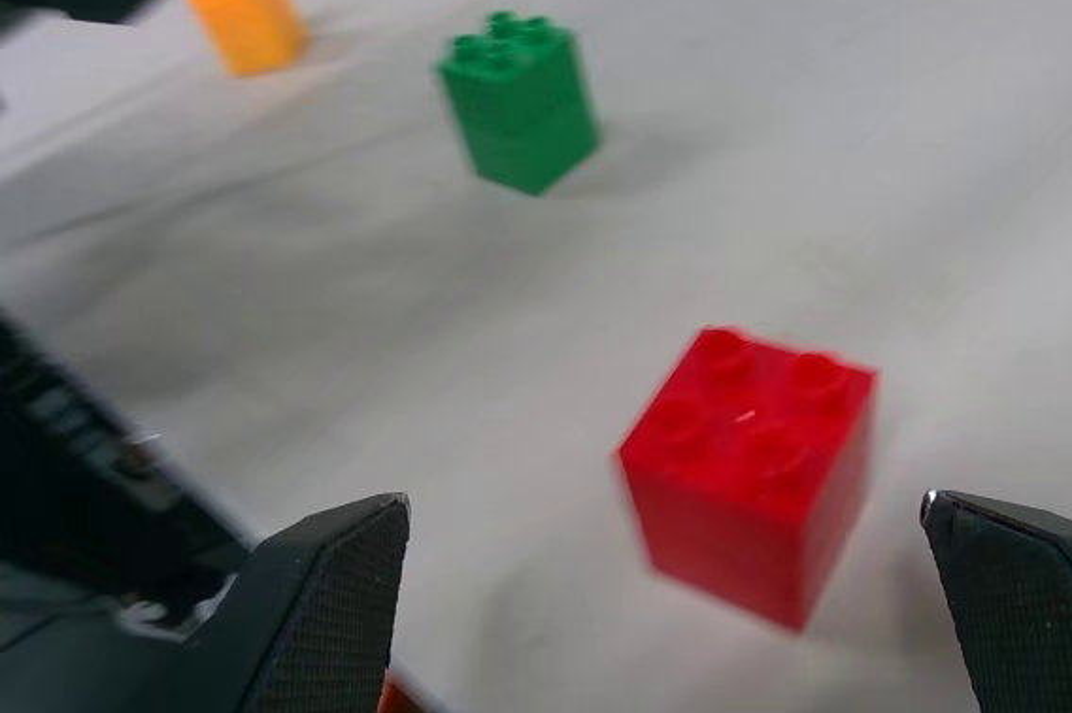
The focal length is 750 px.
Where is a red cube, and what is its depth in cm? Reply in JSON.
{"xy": [744, 459], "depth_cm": 11.1}
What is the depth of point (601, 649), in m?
0.133
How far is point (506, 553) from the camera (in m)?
0.149
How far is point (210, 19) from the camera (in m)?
0.326
